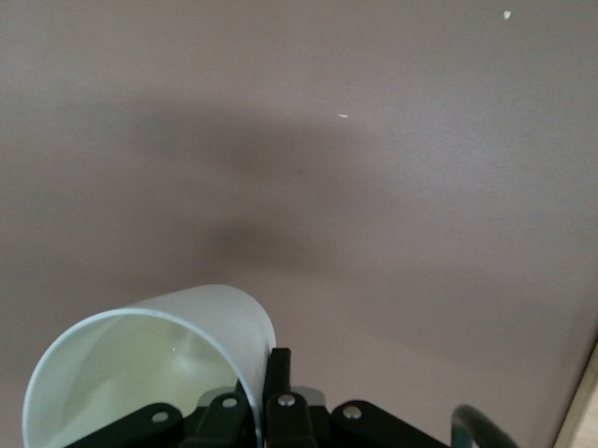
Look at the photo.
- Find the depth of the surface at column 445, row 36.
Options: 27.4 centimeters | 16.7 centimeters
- 27.4 centimeters
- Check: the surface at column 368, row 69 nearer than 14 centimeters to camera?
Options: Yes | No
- No
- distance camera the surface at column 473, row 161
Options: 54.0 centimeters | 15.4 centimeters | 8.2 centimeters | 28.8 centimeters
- 28.8 centimeters
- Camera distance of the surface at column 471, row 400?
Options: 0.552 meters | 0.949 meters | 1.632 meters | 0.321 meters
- 0.321 meters
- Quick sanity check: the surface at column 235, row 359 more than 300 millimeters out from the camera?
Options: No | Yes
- No
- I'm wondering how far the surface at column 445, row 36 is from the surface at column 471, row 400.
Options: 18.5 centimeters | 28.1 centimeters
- 28.1 centimeters
